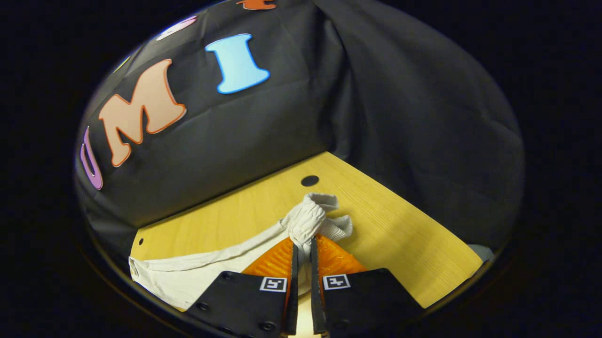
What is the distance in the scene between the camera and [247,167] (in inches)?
17.06

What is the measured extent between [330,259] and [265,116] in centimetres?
39.4

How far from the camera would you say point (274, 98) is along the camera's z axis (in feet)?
1.189

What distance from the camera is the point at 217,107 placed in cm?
31.5

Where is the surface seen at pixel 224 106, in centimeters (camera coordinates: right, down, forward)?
(-20.2, -19.7, 32.2)

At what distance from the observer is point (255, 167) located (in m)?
0.444

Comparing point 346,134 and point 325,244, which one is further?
point 346,134

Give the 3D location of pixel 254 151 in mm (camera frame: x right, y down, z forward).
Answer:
(-136, -68, 418)

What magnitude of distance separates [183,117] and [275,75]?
0.926 ft

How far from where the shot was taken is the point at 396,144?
44.7 cm

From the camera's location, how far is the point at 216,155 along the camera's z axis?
0.370 m

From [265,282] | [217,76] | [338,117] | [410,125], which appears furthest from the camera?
[338,117]

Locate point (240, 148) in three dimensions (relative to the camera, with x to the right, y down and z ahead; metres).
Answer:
(-0.171, -0.078, 0.393)

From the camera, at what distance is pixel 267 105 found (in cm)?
36.4

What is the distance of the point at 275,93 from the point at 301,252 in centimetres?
41.2

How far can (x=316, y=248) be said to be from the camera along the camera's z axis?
0.394 feet

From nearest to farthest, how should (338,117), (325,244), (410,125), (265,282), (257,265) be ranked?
(265,282) < (257,265) < (325,244) < (410,125) < (338,117)

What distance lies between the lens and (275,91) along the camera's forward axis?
0.355 metres

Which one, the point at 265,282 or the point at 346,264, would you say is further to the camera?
the point at 346,264

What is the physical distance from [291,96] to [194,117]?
27.9cm

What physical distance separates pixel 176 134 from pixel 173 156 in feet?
0.234

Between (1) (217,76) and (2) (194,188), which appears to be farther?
(2) (194,188)

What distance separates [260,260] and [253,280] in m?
0.031
